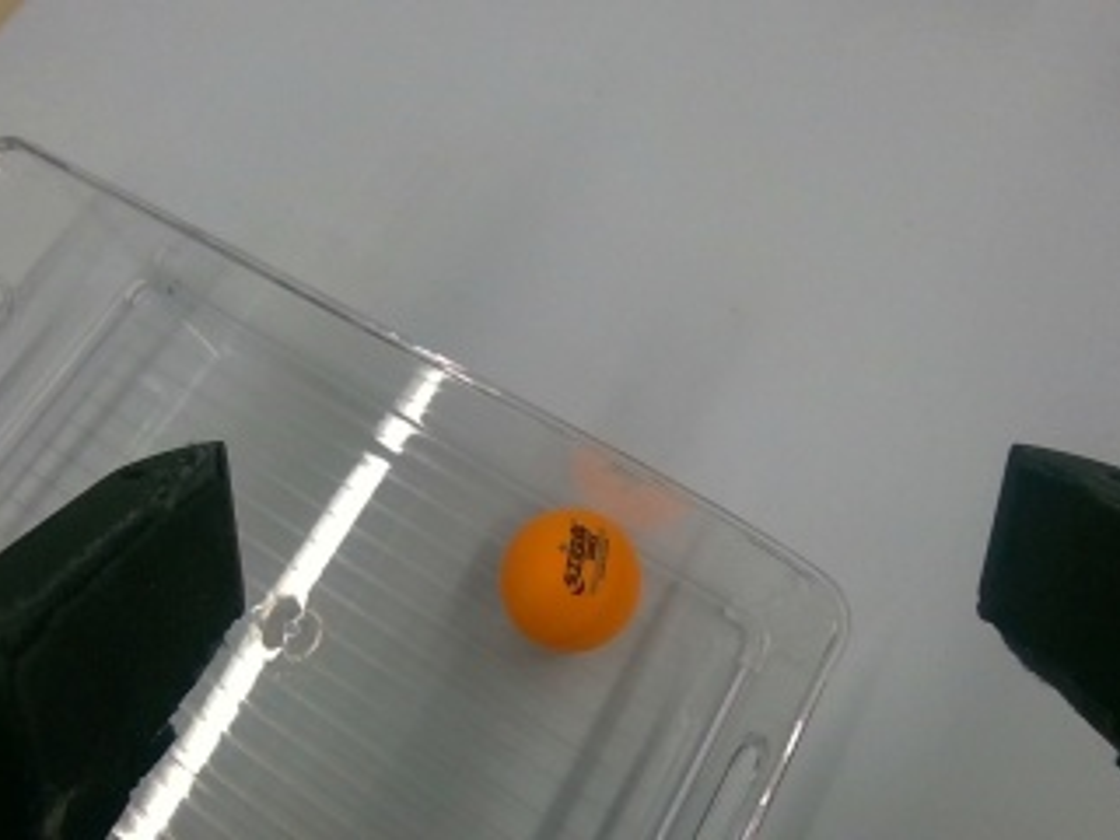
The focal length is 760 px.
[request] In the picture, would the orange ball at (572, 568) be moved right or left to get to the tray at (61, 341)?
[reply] left
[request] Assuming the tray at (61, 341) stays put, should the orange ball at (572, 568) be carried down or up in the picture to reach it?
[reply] up
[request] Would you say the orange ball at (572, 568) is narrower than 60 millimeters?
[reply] yes
